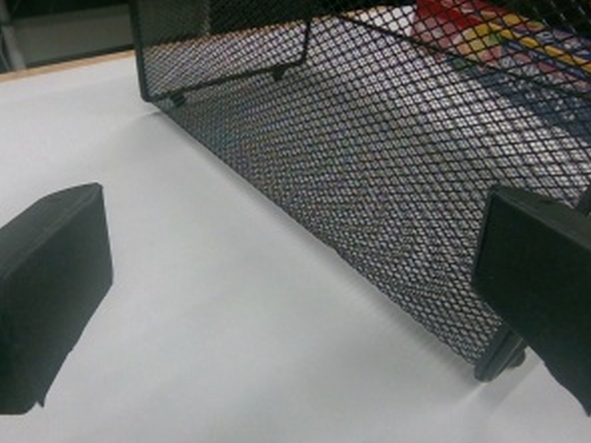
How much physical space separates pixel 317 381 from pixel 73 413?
93 mm

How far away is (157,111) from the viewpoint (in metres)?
0.355

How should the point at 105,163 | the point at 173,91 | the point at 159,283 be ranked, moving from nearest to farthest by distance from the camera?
the point at 159,283, the point at 105,163, the point at 173,91

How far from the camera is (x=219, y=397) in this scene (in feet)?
0.542

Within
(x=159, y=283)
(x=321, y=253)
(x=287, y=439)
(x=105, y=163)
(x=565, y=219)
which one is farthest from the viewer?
(x=105, y=163)

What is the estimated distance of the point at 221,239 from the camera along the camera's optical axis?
0.237 meters

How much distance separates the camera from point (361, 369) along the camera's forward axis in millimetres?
182

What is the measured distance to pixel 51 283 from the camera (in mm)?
71

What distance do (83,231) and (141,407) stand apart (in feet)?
0.341

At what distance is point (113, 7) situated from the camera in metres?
1.714

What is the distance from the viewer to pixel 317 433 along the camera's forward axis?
0.520ft

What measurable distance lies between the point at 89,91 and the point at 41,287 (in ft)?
1.205

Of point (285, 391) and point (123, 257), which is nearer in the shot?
point (285, 391)

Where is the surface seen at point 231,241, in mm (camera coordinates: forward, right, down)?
(237, -35, 11)

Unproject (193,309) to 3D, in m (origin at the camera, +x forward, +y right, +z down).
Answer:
(0.197, -0.047, 0.041)

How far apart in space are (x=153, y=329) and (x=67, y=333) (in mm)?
116

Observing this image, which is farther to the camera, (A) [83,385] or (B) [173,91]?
(B) [173,91]

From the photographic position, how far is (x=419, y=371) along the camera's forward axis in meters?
0.184

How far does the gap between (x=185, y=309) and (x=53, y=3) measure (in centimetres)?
178.2

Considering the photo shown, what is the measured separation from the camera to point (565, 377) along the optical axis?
8.0cm

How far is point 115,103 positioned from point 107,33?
165.9 cm

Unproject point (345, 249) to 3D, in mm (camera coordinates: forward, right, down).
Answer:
(234, 26, 15)

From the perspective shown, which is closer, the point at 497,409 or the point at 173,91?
the point at 497,409
